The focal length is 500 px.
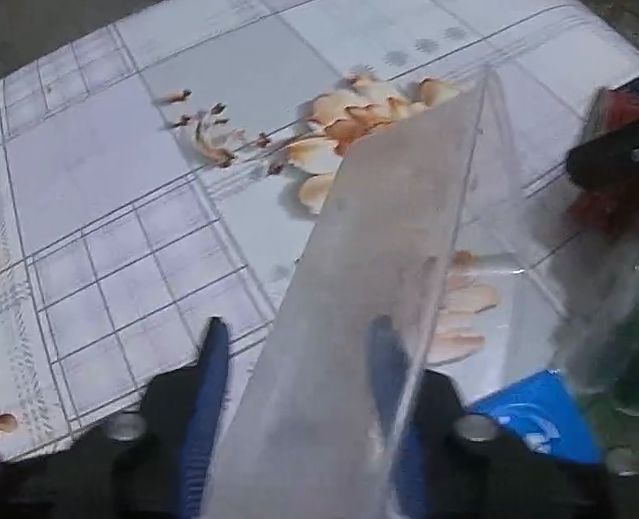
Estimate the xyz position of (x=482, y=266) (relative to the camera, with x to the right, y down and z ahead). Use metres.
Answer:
(0.074, 0.004, 0.219)

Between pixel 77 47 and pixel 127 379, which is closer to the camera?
pixel 127 379

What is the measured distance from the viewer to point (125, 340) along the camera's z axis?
0.210m

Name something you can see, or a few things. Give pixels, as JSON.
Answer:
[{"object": "blue packet", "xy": [535, 415]}, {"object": "clear plastic bag", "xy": [373, 285]}]

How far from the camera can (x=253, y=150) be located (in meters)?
0.259

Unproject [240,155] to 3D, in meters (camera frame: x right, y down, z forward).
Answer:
(-0.042, -0.055, 0.258)

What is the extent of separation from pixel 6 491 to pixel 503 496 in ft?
0.254

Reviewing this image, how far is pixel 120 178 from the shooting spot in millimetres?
256

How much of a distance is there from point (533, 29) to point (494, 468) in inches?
12.71

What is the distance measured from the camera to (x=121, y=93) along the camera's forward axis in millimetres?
290

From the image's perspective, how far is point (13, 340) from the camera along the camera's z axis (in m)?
0.211

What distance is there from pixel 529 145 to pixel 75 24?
103.7 cm

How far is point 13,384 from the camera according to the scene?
200 millimetres

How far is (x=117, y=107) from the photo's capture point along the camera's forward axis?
0.932ft

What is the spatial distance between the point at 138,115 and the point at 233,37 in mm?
86

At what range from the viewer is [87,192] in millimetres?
253

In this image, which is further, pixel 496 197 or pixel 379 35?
pixel 379 35
